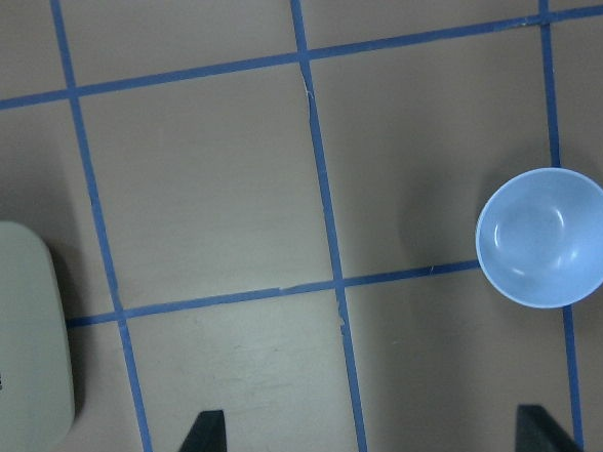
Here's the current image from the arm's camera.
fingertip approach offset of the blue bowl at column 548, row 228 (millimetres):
338
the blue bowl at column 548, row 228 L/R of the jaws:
right
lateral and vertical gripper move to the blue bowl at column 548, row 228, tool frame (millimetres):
209 right / 40 up
